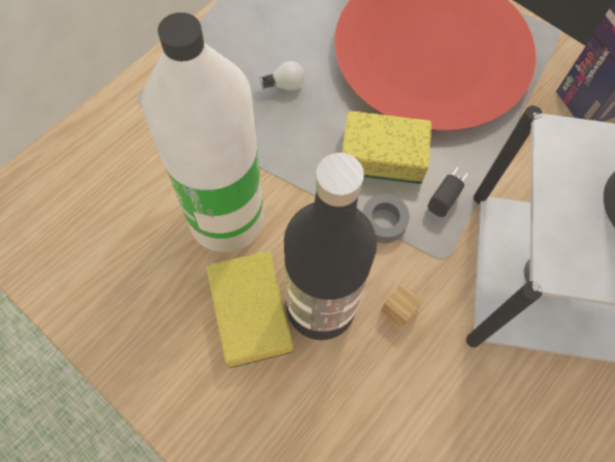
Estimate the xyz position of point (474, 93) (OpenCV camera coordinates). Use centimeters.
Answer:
(21.2, -17.4, 76.5)

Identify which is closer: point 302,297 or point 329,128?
point 302,297

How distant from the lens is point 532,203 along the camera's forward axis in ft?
1.691

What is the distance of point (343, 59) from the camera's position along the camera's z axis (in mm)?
764

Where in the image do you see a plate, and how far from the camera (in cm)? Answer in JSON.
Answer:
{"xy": [435, 51], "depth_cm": 79.3}

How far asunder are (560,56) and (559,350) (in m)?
0.400

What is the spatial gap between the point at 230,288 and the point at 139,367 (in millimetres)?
125

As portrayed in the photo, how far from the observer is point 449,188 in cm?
67.7

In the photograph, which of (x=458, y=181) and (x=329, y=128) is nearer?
(x=458, y=181)

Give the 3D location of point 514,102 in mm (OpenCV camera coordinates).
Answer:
(254, -157, 741)

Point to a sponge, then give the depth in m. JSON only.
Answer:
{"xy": [388, 146], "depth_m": 0.691}

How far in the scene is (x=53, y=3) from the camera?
0.996 metres

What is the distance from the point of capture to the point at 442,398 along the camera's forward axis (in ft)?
2.045

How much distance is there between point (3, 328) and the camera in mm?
1441

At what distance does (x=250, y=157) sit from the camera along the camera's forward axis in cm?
53.7

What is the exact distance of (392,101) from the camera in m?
0.749

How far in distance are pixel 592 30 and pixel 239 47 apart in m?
0.688

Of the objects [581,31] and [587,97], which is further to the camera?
[581,31]

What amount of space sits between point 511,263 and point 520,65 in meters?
0.268

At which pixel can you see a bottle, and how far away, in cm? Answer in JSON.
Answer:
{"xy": [328, 252], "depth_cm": 44.8}
